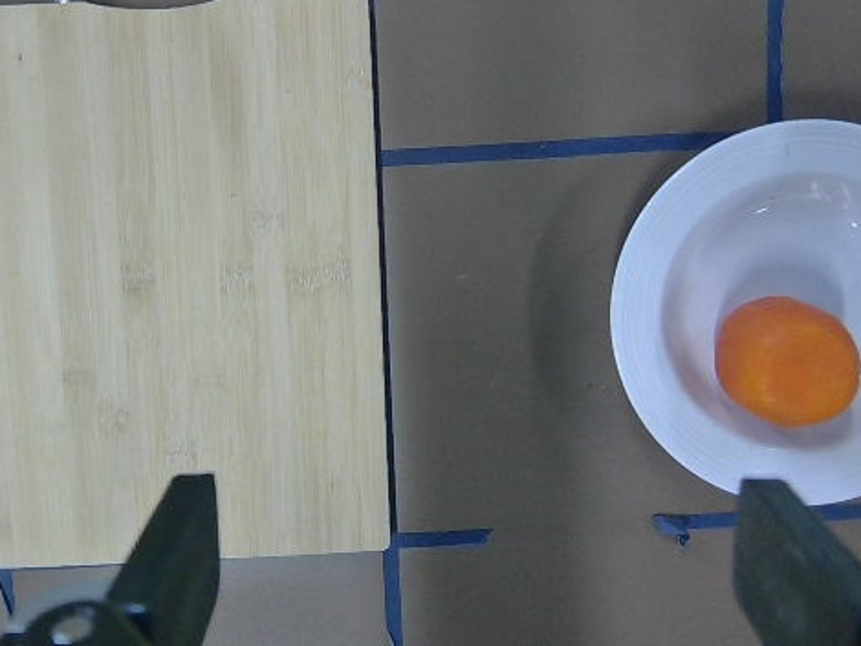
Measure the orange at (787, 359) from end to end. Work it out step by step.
Physical span ≈ 7.1 cm
Edge pixels: (787, 297), (787, 425)
Apparent span = 425 - 297 = 128 px
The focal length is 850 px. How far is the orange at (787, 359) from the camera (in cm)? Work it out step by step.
Depth = focal length * physical span / apparent span = 850 * 7.1 / 128 = 47.1 cm
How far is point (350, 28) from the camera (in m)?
0.483
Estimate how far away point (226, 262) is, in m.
0.496
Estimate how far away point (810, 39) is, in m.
0.501
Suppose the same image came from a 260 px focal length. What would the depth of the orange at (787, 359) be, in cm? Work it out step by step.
Depth = focal length * physical span / apparent span = 260 * 7.1 / 128 = 14.4 cm
